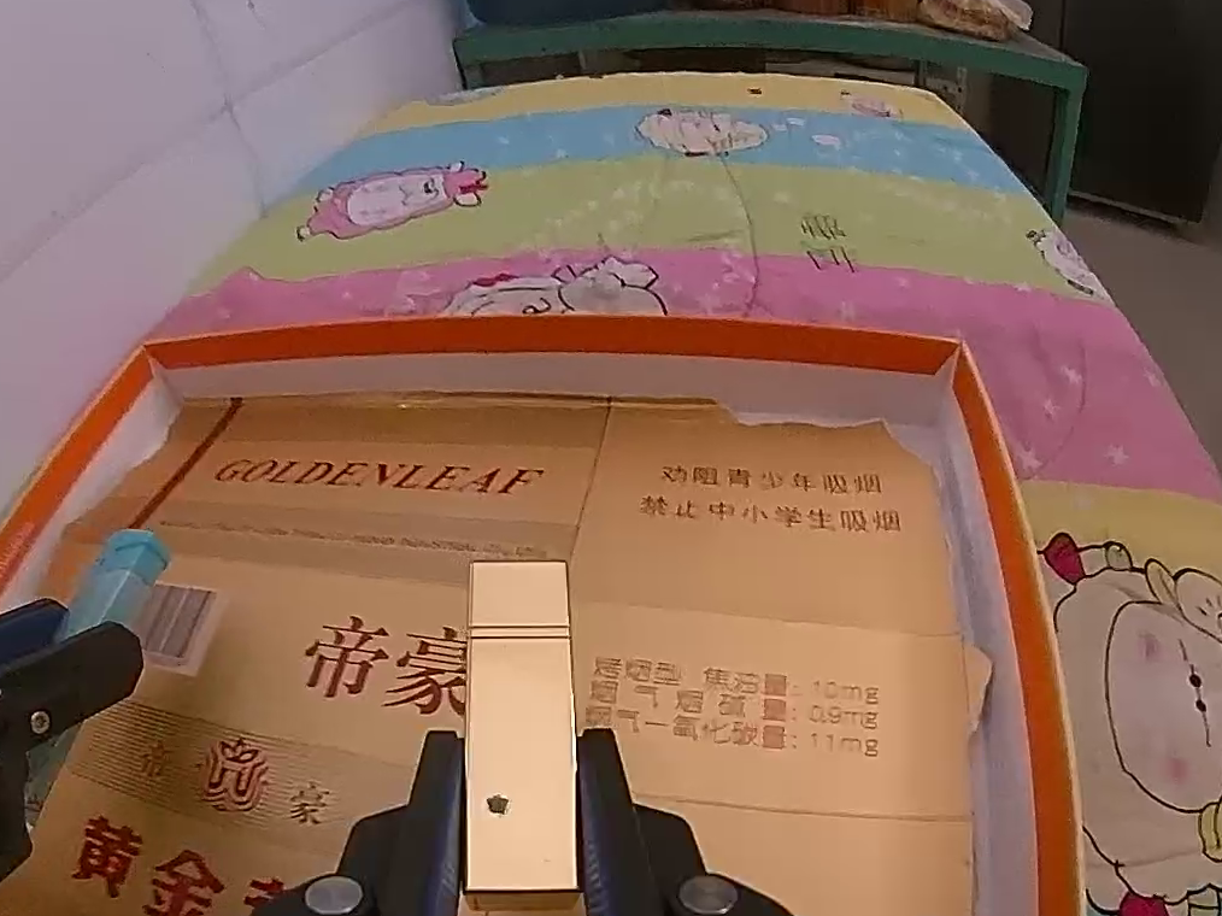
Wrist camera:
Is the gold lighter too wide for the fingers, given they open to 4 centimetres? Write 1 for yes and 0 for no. 0
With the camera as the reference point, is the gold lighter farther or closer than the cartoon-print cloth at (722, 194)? closer
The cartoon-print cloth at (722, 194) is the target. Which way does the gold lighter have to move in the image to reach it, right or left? right
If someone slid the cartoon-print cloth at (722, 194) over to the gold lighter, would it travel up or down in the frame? down
